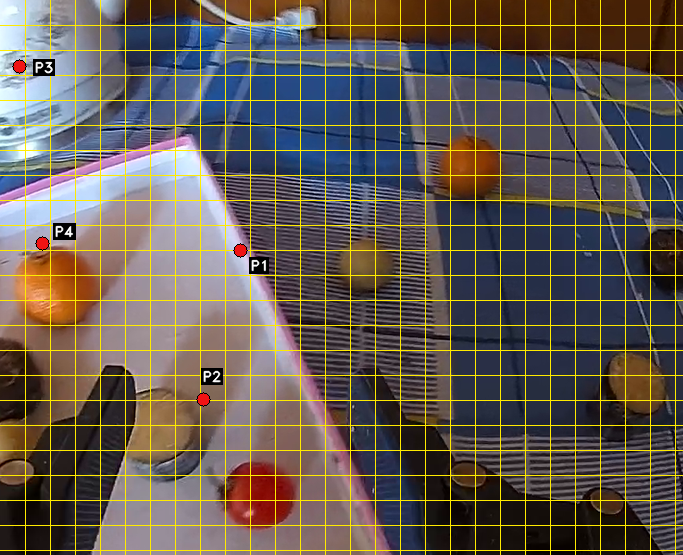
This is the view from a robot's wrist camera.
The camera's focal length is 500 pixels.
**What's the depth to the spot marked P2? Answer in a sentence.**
Looking through the camera, the spot marked P2 is about 8.1 in away.

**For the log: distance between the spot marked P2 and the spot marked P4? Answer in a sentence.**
The distance of the spot marked P2 from the spot marked P4 is about 5.9 in.

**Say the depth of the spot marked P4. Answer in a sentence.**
Along the camera's viewing axis, the spot marked P4 is 10.1 in out.

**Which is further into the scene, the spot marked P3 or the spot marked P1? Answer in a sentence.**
Comparing how far the spot marked P3 and the spot marked P1 are from the camera, the farther is the spot marked P3.

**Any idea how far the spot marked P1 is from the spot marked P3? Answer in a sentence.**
In the real scene, the spot marked P1 and the spot marked P3 are separated by 8.6 in, point to point.

